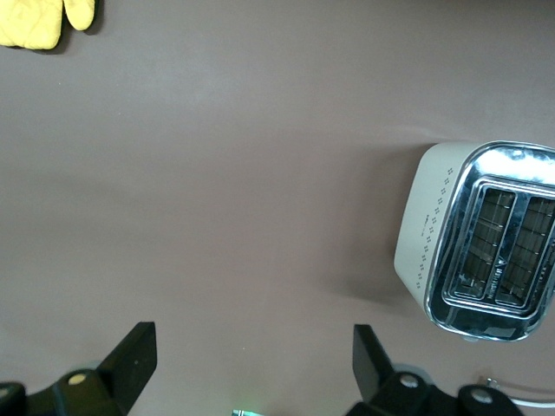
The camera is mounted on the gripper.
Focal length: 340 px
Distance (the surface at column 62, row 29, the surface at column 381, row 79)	0.543m
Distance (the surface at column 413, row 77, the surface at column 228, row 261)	0.445m
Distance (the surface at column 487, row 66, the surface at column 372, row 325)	0.481m
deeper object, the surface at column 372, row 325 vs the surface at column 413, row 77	the surface at column 372, row 325
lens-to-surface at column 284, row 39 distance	0.541m
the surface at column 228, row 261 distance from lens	0.620m
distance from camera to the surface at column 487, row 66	0.527m
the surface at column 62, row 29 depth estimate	0.565m
